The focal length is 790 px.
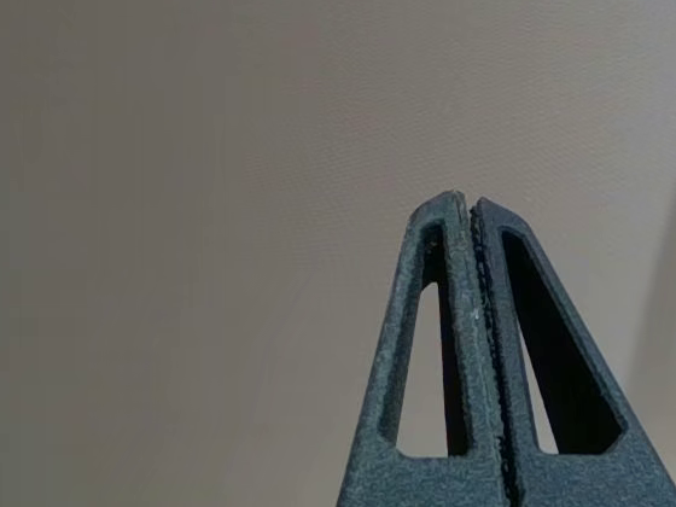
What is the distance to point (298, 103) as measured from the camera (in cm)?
44.9

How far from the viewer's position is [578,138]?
46.3 cm

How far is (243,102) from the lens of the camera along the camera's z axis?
1.470 feet

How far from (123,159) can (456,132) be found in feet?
0.64

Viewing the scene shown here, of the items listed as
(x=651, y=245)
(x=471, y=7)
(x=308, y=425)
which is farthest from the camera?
(x=308, y=425)

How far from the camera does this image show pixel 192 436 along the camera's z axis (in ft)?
2.06

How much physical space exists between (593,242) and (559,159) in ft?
0.23

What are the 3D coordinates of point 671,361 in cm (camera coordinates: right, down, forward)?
(25.3, 8.2, 58.4)

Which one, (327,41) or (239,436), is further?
(239,436)

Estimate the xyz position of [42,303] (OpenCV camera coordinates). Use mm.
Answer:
(-196, 33, 541)

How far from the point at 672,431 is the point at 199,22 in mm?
490

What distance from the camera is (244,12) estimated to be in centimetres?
41.6

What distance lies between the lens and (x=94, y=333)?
0.56 metres

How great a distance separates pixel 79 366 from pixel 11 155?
0.575 ft

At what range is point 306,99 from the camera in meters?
0.45

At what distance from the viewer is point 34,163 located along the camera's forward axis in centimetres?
47.3

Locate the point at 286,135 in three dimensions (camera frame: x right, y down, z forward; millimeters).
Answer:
(-29, -68, 462)

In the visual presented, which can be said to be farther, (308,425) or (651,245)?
(308,425)

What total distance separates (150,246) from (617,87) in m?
0.30

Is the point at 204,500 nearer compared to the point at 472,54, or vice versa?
the point at 472,54

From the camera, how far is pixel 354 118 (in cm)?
45.5

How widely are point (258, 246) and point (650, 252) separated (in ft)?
0.85

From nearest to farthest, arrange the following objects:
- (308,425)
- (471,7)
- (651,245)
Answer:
(471,7) → (651,245) → (308,425)
